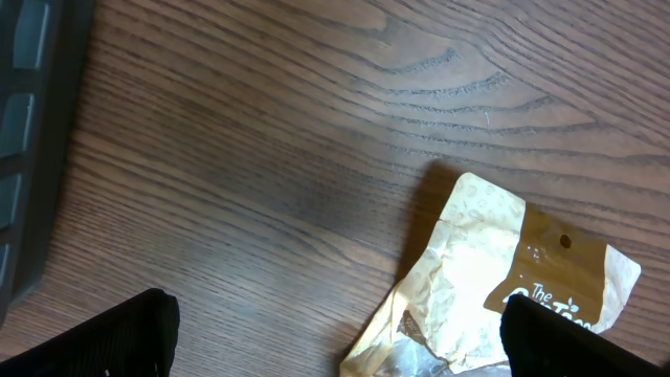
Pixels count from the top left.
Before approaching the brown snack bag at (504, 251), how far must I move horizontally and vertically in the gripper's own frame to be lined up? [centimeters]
8.6 cm to the right, then 3.2 cm down.

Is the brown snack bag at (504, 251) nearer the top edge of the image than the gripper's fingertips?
Yes.

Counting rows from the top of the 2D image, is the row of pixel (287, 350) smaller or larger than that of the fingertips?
Larger.

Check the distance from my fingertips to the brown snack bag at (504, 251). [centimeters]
11.6 cm.

